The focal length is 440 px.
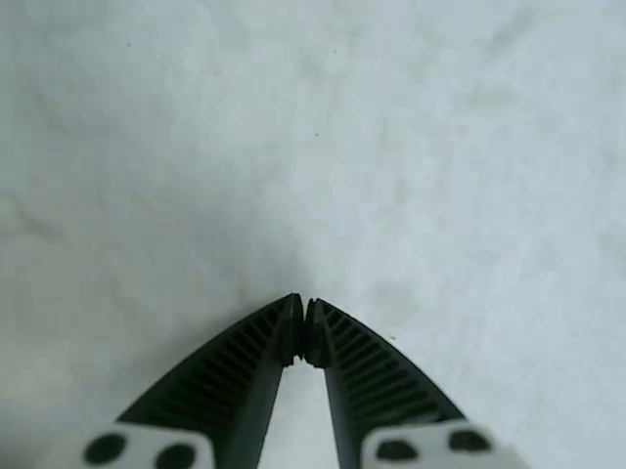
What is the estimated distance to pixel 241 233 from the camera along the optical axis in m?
0.147

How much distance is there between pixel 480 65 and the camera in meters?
0.156

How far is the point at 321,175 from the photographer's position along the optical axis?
15.0 centimetres

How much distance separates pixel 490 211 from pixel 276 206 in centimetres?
7.8

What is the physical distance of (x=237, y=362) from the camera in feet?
0.328

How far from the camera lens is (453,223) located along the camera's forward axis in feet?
0.526

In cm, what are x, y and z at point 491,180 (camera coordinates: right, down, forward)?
(6.7, -1.7, 16.1)

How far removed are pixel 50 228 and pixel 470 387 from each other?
0.508 feet

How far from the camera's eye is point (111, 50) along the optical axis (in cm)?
13.4

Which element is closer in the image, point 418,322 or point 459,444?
point 459,444

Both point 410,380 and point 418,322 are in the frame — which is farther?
point 418,322

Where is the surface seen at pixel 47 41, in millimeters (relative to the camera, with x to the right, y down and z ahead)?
(-76, -55, 131)

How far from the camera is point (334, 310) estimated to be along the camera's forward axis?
4.69 inches

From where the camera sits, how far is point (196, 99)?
14.1 centimetres

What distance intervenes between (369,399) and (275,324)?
3.9cm

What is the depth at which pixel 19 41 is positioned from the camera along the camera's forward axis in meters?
0.129

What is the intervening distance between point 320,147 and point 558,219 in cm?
9.4

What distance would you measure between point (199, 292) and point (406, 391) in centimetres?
7.9

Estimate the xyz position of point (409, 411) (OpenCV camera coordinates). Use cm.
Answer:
(1.9, 3.5, 8.5)

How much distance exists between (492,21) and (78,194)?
5.84 inches

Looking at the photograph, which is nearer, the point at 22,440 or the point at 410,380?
the point at 410,380
